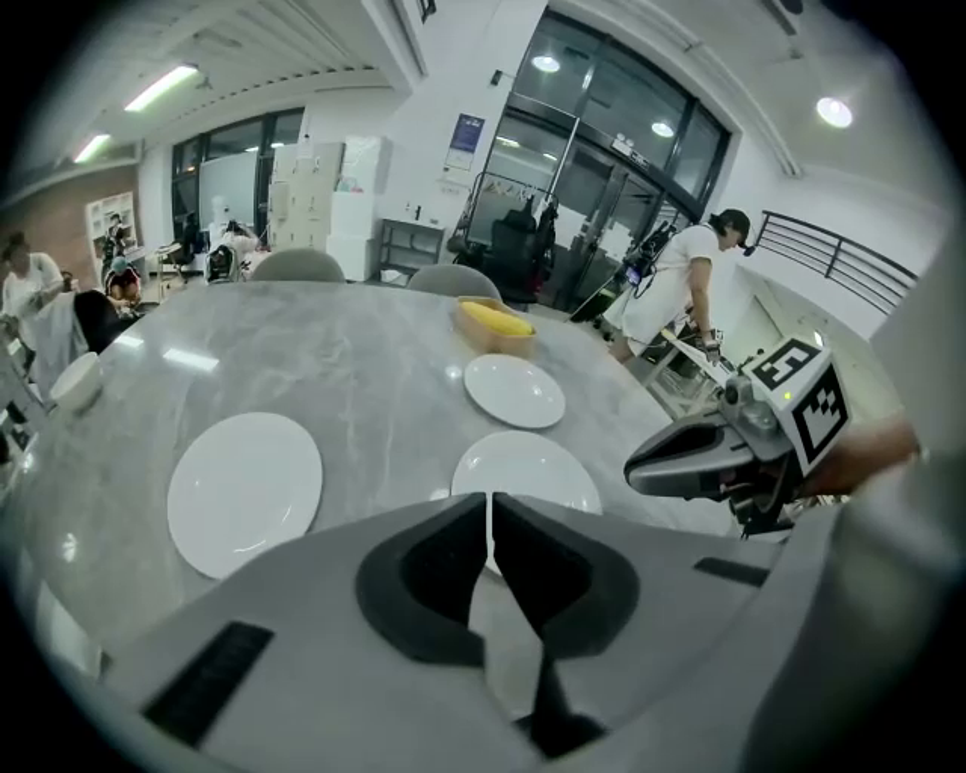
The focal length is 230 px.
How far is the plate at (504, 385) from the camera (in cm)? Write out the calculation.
Actual span ≈ 15.4 cm
Opposite edges: (466, 367), (562, 414)
Apparent span = √((562 - 466)² + (414 - 367)²) = 107 px
Distance = focal length · actual span / apparent span = 230 · 15.4 / 107 = 33.1 cm
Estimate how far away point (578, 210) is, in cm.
264.9
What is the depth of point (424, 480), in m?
0.197
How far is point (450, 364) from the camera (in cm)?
34.4
